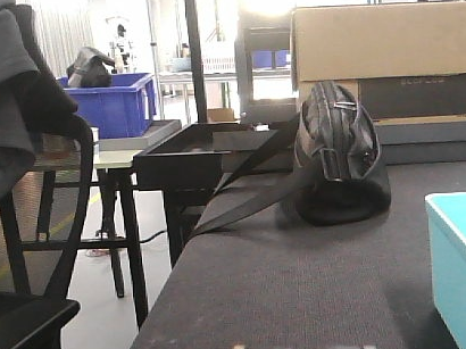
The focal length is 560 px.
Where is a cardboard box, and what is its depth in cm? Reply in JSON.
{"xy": [440, 60], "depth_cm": 108.1}
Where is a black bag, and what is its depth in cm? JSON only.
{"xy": [336, 184], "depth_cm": 78.0}
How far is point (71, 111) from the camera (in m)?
1.165
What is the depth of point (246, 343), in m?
0.479
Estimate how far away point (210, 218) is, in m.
0.834
